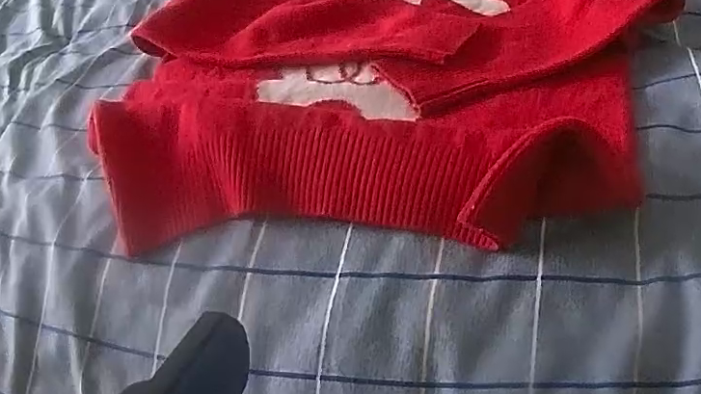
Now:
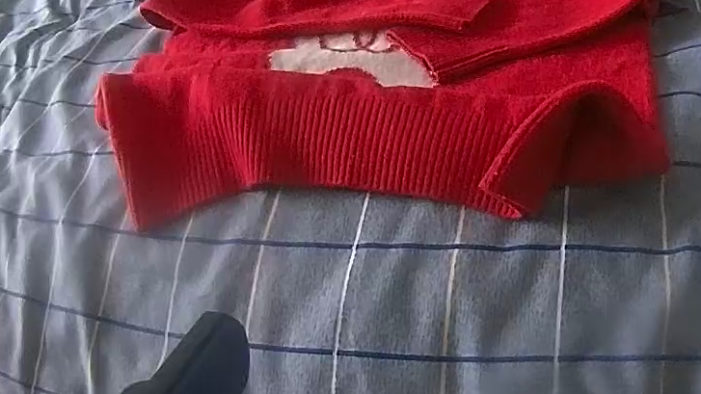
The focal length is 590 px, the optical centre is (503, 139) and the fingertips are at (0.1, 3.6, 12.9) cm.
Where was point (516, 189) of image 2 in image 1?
[494, 222]
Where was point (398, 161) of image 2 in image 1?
[380, 193]
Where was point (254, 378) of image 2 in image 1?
[246, 392]
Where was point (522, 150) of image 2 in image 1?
[499, 184]
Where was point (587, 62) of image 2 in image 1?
[566, 95]
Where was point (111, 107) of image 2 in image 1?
[102, 134]
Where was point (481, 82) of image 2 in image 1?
[462, 115]
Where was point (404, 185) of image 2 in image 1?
[385, 216]
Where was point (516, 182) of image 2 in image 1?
[493, 215]
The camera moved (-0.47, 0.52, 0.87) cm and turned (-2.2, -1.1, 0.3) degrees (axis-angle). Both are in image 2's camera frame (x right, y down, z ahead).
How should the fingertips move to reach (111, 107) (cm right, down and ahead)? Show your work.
Same point in image 1: (102, 134)
Lens distortion: too large to triangulate
Depth by eye ≈ 26.7 cm
Right of the camera ≈ -21.2 cm
Down from the camera ≈ -1.7 cm
From the fingertips = (right, down, depth) - fingertips = (-21.2, -1.7, 26.7) - (0.1, 3.6, 12.9) = (-21.3, -5.3, 13.8) cm
Would the fingertips close on that exact spot? no
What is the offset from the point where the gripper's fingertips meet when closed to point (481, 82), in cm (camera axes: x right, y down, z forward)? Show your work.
Same point in image 1: (462, 115)
Lens distortion: too large to triangulate
Depth by eye ≈ 31.7 cm
Right of the camera = (x - centre x) · depth / focal length = (481 - 503) · 31.7 / 590 = -1.2 cm
Down from the camera = (y - centre y) · depth / focal length = (82 - 139) · 31.7 / 590 = -3.1 cm
From the fingertips = (right, down, depth) - fingertips = (-1.2, -3.1, 31.7) - (0.1, 3.6, 12.9) = (-1.3, -6.7, 18.8) cm
Would the fingertips close on that exact spot? no
